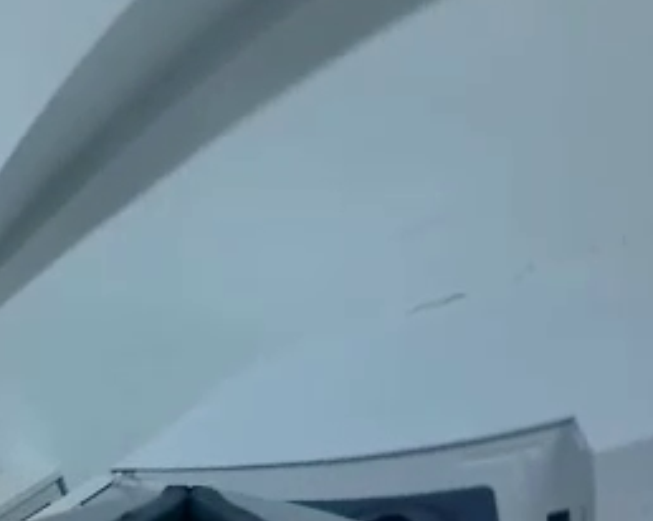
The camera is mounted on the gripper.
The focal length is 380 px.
(1) What distance is pixel [403, 297] from the camera at?
Solution: Its depth is about 52.2 centimeters.
(2) Do you think pixel [350, 107] or pixel [502, 481] is closer to the camera?
Solution: Pixel [502, 481].
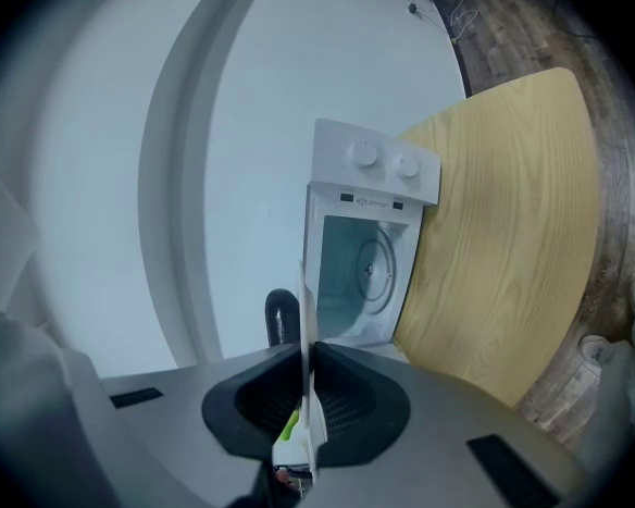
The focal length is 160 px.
(3) What distance is pixel [254, 309] from the camera at?
Solution: Its depth is about 63.9 centimeters.
(4) Do you think pixel [206, 325] or pixel [341, 337] is closer to the camera?
Solution: Pixel [341, 337].
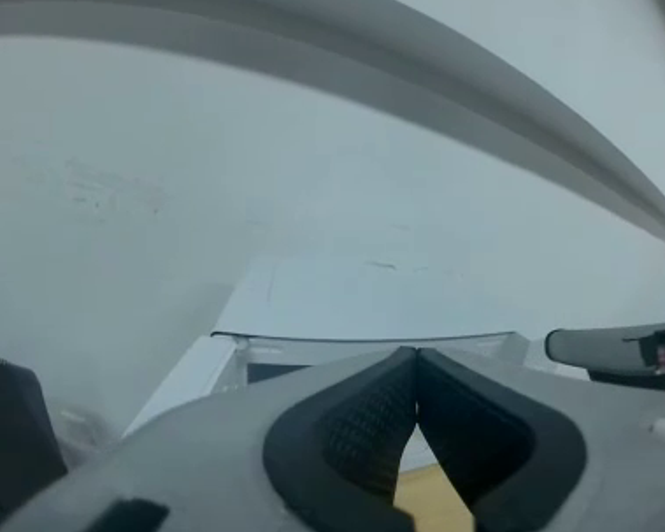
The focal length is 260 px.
(5) What distance is the microwave near [362, 302] from the camera at?
Solution: Its depth is about 35.4 centimeters.
(6) Do you think pixel [558, 46] or pixel [539, 172] is closer to the camera?
Solution: Pixel [558, 46].
